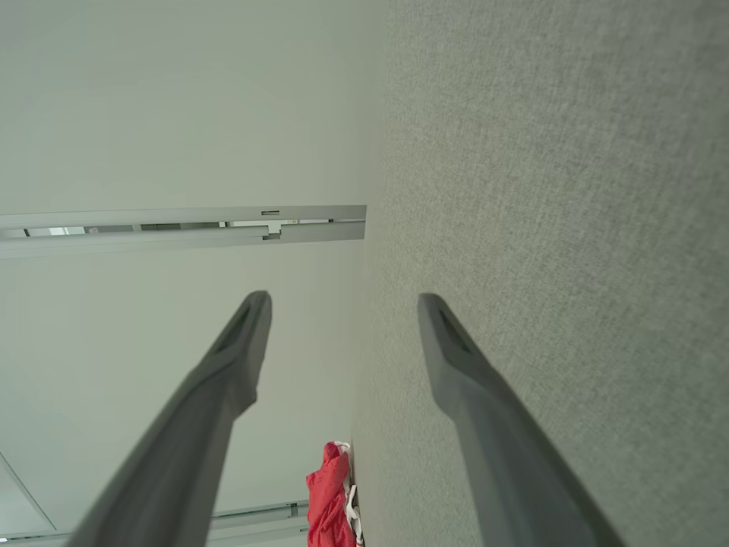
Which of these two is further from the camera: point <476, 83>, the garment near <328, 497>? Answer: The garment near <328, 497>
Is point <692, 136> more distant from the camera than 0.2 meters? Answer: No
